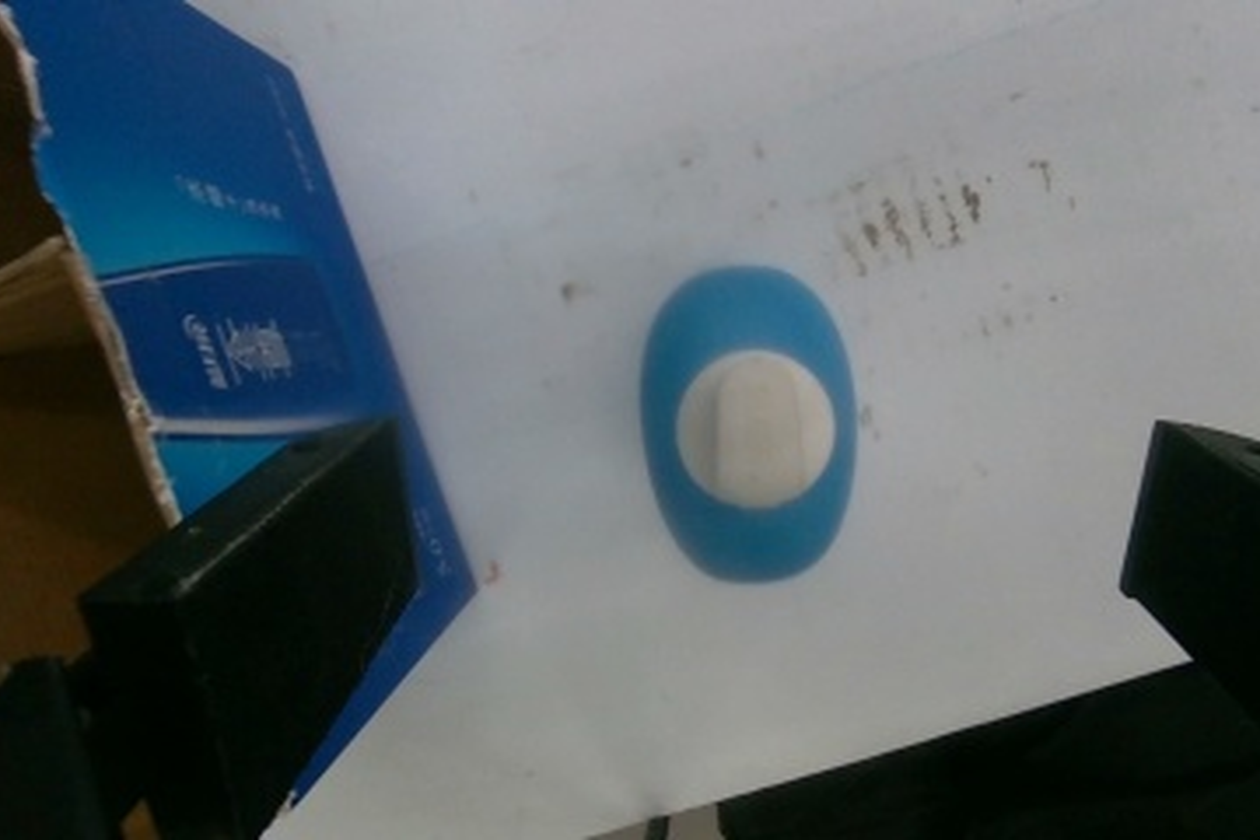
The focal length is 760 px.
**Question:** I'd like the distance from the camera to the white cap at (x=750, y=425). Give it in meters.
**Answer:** 0.147 meters

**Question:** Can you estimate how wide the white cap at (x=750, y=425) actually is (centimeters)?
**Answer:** 3.1 centimeters

